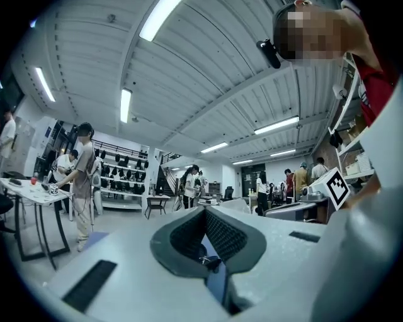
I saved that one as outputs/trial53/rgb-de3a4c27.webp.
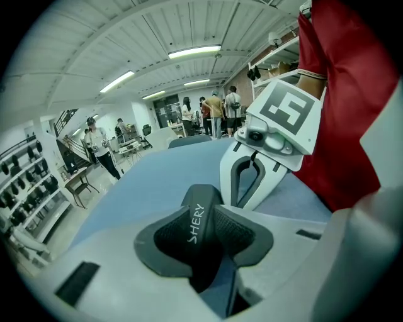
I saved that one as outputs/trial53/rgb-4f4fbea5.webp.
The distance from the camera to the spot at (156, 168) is 0.4 meters.
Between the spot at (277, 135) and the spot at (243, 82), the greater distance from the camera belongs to the spot at (243, 82).
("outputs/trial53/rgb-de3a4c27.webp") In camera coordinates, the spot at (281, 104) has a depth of 1.7 meters.
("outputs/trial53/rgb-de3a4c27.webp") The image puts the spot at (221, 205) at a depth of 0.9 meters.
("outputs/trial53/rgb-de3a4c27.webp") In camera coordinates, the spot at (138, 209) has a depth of 2.6 meters.
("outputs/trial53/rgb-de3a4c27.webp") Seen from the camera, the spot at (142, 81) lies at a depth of 1.4 meters.
